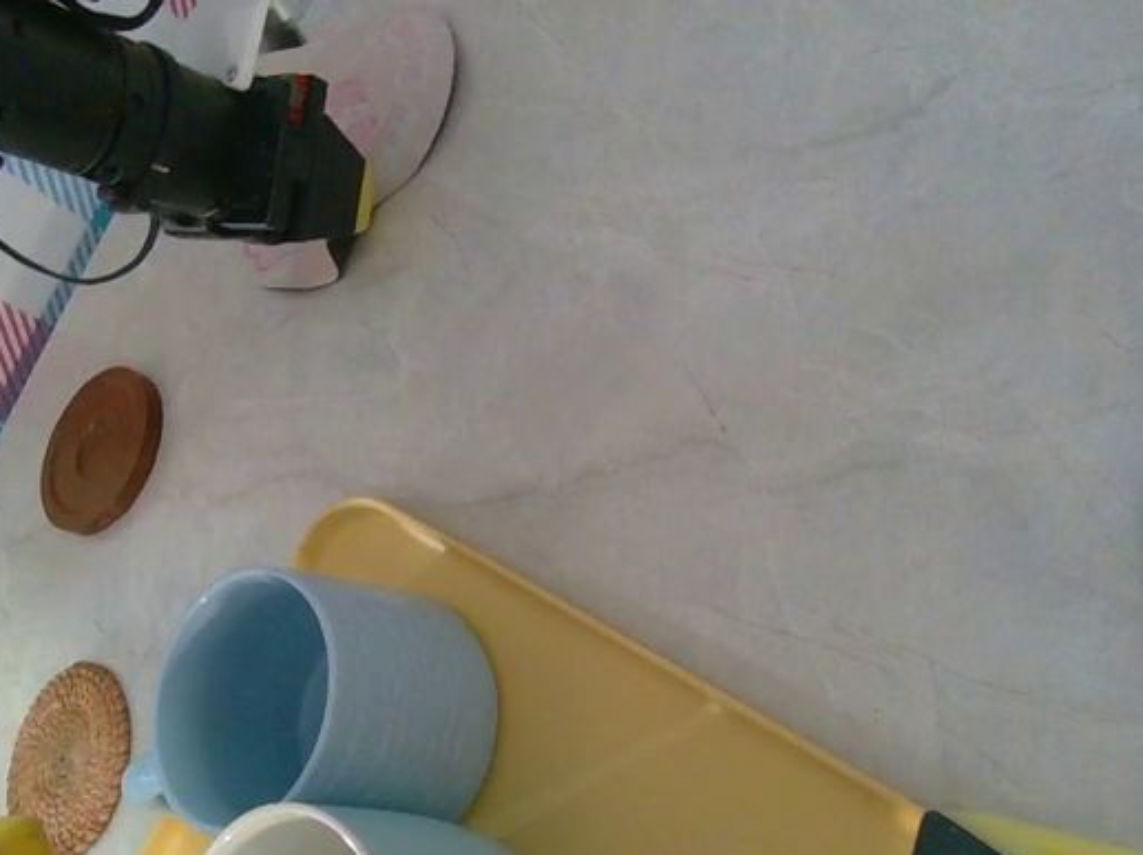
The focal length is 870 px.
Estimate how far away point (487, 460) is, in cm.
37.1
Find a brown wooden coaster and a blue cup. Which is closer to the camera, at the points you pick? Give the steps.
Brown wooden coaster: at (105, 442), depth ≈ 53.6 cm
Blue cup: at (310, 685), depth ≈ 37.5 cm
Compare the depths: 37.5 < 53.6
Answer: blue cup
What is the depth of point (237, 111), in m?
0.367
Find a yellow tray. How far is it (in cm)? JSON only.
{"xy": [697, 838], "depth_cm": 27.3}
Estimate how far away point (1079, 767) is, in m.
0.226
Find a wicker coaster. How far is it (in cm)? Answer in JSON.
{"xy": [74, 739], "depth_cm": 47.3}
